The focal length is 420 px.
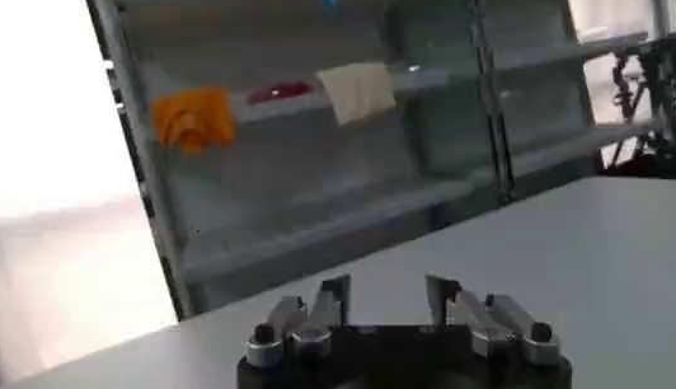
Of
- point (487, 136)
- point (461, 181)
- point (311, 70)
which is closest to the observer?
point (487, 136)

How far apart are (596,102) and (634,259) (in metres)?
1.857

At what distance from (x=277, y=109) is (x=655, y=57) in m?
1.754

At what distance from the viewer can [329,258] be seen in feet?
5.037

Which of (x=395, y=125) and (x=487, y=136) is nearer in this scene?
(x=487, y=136)

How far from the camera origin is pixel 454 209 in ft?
5.198

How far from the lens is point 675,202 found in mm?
554

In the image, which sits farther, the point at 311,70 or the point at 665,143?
the point at 665,143

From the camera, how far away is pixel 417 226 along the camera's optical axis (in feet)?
5.391

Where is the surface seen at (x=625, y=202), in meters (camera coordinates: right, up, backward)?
(0.434, -0.012, -0.601)

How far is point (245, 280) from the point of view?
1447mm

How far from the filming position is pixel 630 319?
0.326 metres

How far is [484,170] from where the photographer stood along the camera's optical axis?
1294 mm

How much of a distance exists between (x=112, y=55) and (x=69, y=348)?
1.149m

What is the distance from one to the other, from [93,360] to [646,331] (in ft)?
1.844

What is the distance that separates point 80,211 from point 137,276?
0.298 metres

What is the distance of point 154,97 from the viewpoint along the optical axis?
1374mm

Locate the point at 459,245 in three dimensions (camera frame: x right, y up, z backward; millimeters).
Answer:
(172, -73, -586)

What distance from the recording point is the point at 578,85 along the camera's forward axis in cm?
188.0

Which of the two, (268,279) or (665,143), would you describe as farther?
(665,143)

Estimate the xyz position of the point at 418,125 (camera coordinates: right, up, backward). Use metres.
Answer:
(0.308, 0.263, -1.572)

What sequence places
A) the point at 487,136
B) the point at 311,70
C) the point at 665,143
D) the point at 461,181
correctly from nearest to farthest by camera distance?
the point at 487,136
the point at 461,181
the point at 311,70
the point at 665,143

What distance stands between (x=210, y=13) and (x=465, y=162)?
0.911 meters
